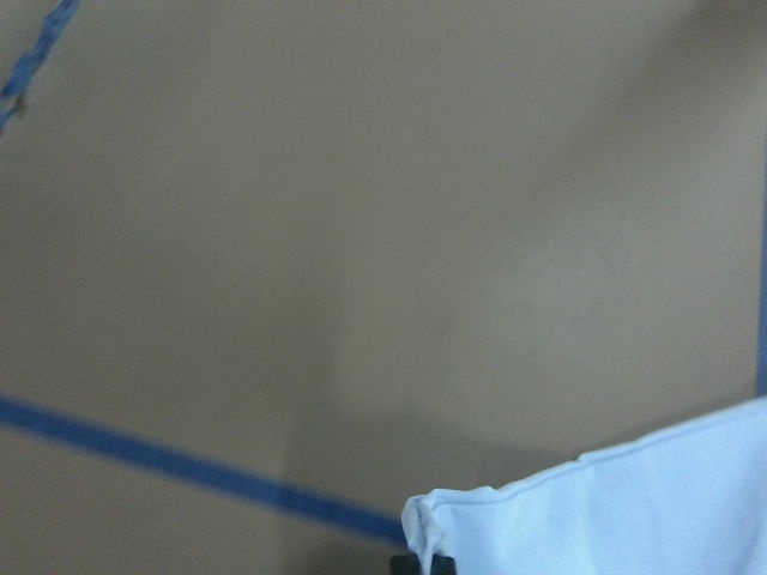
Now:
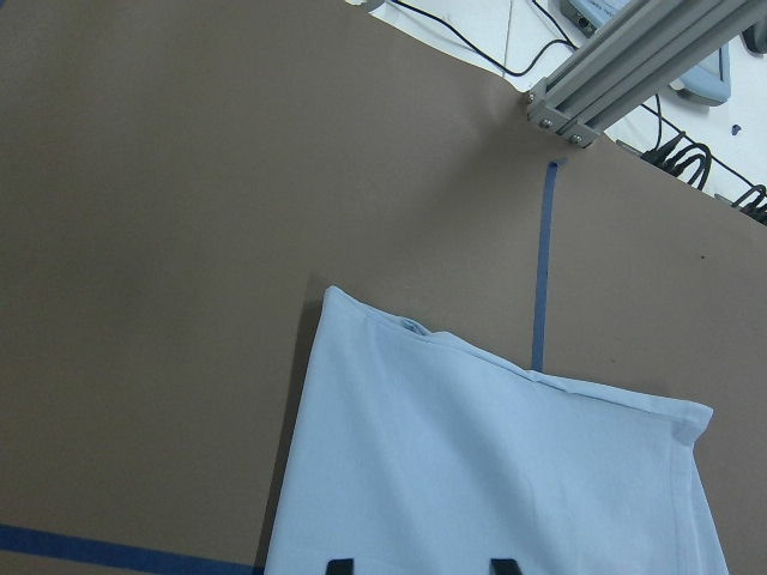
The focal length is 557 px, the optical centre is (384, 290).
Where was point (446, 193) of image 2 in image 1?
[639, 80]
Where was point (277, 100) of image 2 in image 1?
out of view
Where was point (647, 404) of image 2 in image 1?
out of view
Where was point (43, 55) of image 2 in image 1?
out of view
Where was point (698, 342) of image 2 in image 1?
out of view
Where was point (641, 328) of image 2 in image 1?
out of view
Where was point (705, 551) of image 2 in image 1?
out of view
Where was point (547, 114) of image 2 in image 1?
out of view
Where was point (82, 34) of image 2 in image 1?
out of view
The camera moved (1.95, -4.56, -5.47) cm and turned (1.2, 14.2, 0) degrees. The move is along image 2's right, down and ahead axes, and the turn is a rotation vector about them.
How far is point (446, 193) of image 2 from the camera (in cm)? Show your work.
Match in image 1: (639, 80)
Lens distortion: small
Corrected for the turn = (639, 80) rotated by (-1.2, -14.2, 0) degrees = (485, 108)
Parallax in y = 108 − 193 = -85 px
Pixels from centre = 108 − 290 = -182 px
Depth = (focal length × move down − pixels from centre × move ahead) ÷ parallax = (557 × (-4.56) − (-182) × (-5.47)) ÷ (-85) = (-2539.92 − 995.54) ÷ (-85) = -3535.46 ÷ (-85) = 41.6 cm
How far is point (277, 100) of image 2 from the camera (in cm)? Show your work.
Match in image 1: out of view, so can't triangulate
Depth ≈ 37.9 cm
